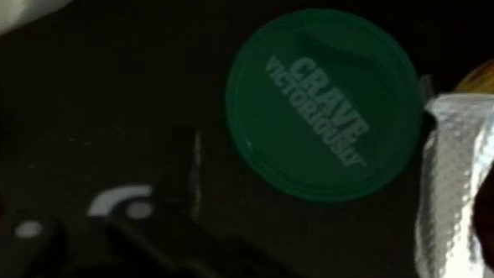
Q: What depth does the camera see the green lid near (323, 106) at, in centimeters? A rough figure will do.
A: 27 centimetres.
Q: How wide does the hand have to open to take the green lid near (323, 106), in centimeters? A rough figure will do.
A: 9 centimetres.
